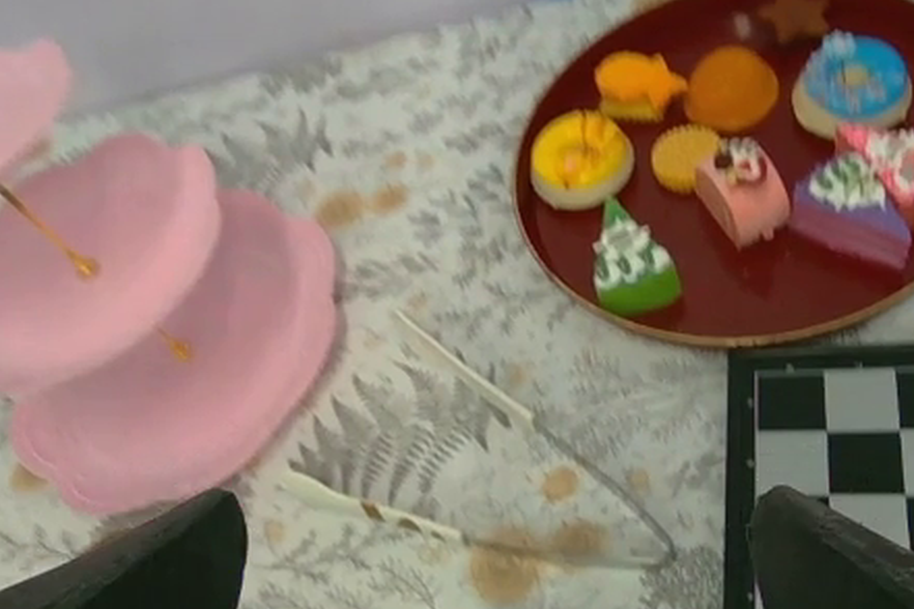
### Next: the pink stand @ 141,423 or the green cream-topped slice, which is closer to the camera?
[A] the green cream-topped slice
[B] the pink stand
A

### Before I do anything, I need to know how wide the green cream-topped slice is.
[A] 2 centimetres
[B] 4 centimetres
B

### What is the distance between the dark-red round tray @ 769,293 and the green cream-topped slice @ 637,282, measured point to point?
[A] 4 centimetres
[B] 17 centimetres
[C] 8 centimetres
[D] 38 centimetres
C

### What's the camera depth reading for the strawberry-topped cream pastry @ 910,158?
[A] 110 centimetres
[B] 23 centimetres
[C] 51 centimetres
C

